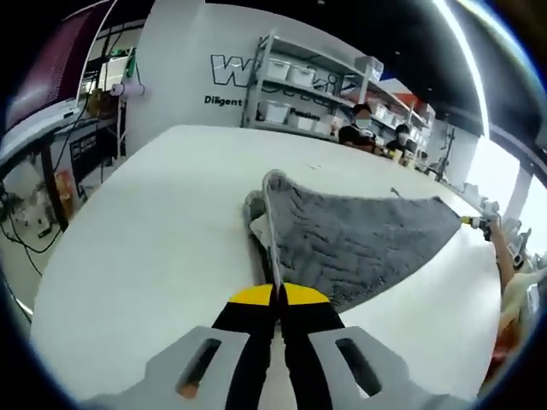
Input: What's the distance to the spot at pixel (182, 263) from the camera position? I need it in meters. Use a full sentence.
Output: The estimated depth of the spot at pixel (182, 263) from the camera is 0.133 meters.
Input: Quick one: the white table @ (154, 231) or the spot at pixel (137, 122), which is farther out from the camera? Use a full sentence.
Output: Between the white table @ (154, 231) and the spot at pixel (137, 122), the one that lies farther from the camera is the spot at pixel (137, 122).
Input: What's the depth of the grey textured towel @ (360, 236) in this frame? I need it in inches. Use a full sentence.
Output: The grey textured towel @ (360, 236) lies at roughly 8.2 inches from the camera.
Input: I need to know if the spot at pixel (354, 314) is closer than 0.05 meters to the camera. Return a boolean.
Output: false
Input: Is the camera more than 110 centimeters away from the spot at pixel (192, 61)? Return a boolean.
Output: true
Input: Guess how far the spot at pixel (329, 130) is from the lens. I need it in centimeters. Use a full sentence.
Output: The depth of the spot at pixel (329, 130) is 231.9 centimeters.
